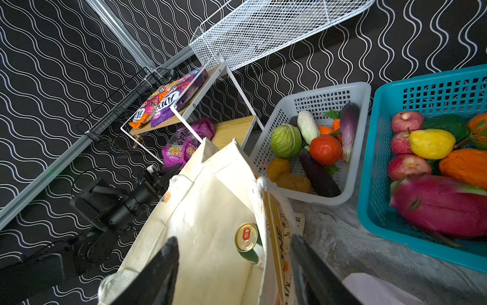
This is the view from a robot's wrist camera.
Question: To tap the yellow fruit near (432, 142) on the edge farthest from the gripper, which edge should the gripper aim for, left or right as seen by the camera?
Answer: right

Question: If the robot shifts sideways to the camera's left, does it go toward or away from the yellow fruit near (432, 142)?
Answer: away from

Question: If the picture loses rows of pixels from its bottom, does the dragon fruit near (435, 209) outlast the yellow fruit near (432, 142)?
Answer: no

